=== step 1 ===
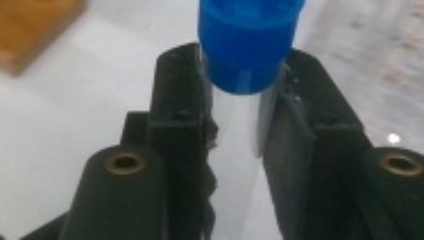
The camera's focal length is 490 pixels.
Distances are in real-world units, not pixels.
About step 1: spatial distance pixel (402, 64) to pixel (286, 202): 13.8 cm
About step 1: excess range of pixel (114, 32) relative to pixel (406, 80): 8.5 cm
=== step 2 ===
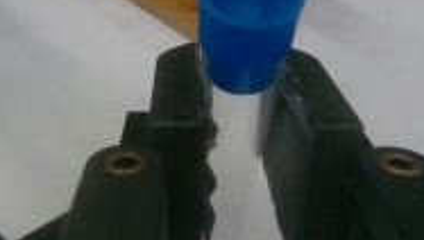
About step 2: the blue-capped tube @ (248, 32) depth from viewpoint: 6.0 cm
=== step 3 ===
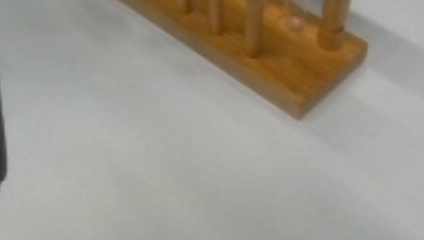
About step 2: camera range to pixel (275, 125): 9.0 cm
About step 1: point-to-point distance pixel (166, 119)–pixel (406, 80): 15.1 cm
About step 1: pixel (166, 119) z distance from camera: 7.5 cm
